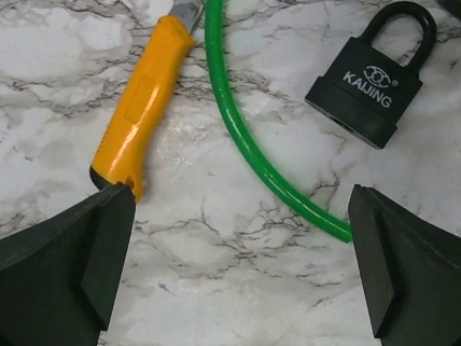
If something struck the black padlock on its right as seen in the photo, would the black padlock move toward the middle or the edge of the frame?
Answer: the middle
Which side of the black padlock do I nudge, left or right, so it ends up closer to the middle of the image?
Answer: right
